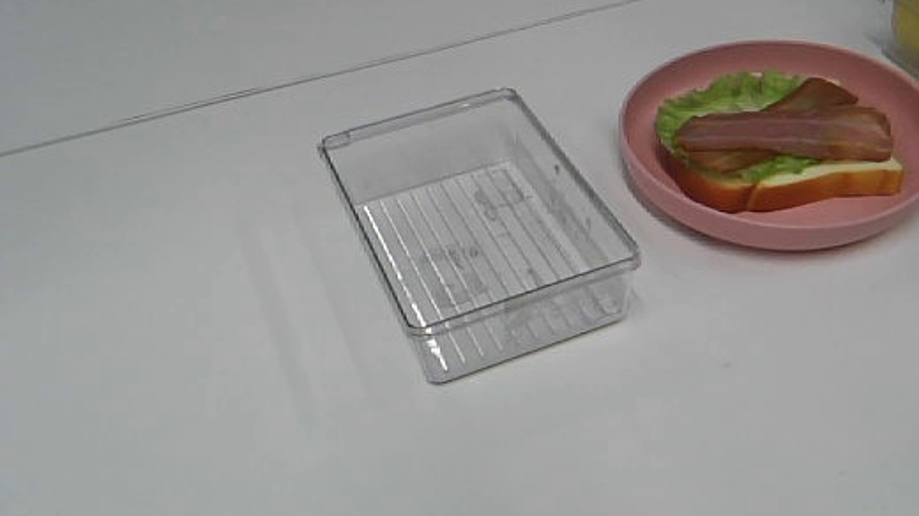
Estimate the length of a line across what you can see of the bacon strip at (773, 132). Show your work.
Real size ~ 13.3 cm
Opposite edges: (677, 132), (889, 132)
Apparent size = 889 - 677 = 212 px
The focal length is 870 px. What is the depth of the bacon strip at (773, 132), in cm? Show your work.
Distance from the camera = focal length * real size / apparent size = 870 * 13.3 / 212 = 54.6 cm
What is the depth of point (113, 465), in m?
0.448
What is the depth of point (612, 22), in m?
0.735
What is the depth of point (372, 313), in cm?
51.5
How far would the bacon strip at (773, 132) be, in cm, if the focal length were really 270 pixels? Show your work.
Distance from the camera = focal length * real size / apparent size = 270 * 13.3 / 212 = 16.9 cm
